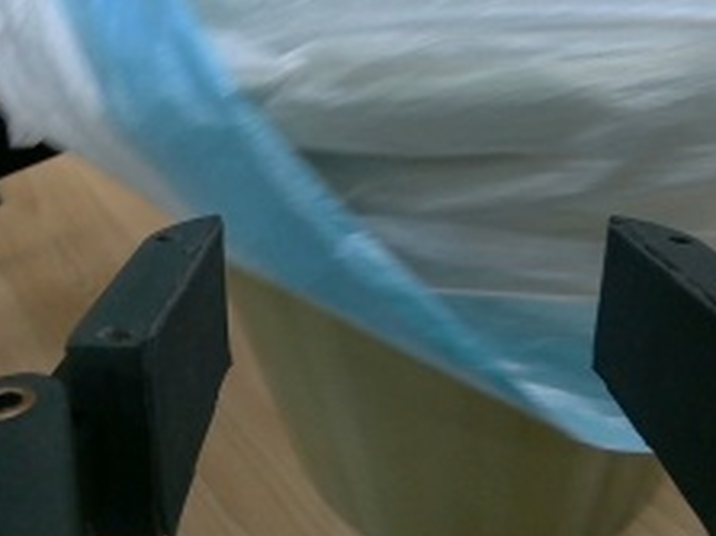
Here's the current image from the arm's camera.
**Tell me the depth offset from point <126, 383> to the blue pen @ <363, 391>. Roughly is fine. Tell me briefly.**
This image doesn't seem to have a blue pen in it.

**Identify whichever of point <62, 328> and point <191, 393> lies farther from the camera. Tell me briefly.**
Point <62, 328> is more distant.

